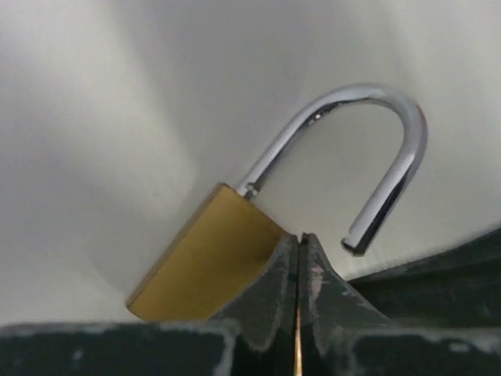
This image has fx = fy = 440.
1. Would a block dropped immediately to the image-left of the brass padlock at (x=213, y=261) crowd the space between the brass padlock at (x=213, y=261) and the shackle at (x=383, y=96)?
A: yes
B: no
B: no
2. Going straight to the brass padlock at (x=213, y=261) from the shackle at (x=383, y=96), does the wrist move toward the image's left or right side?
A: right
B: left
B: left
